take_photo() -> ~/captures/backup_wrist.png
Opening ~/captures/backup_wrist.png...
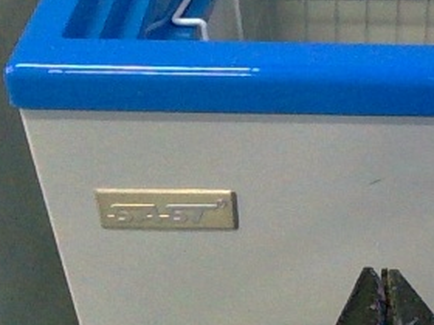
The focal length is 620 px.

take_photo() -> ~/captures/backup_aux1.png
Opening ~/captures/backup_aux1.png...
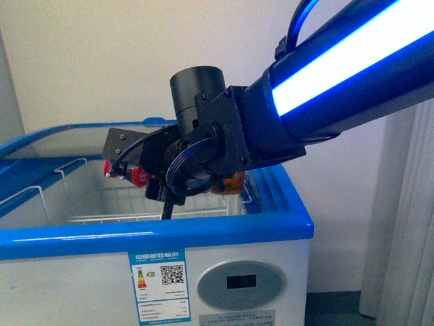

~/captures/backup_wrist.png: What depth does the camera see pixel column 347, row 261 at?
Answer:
The distance from the camera to pixel column 347, row 261 comes out to 309 mm.
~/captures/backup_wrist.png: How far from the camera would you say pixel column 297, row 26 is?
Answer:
The picture puts pixel column 297, row 26 at a depth of 738 mm.
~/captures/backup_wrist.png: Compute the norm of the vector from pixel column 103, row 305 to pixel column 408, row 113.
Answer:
The actual distance between pixel column 103, row 305 and pixel column 408, row 113 is close to 196 mm.
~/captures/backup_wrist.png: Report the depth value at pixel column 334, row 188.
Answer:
The camera sees pixel column 334, row 188 at a depth of 288 mm.
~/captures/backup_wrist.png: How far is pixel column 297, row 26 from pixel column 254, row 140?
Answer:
Pixel column 297, row 26 and pixel column 254, row 140 are 488 mm apart.
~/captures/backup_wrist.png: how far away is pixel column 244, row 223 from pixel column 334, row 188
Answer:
The vector from pixel column 334, row 188 to pixel column 244, row 223 has a length of 49 mm.
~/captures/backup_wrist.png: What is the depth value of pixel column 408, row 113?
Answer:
From where the picture was taken, pixel column 408, row 113 is about 258 mm away.
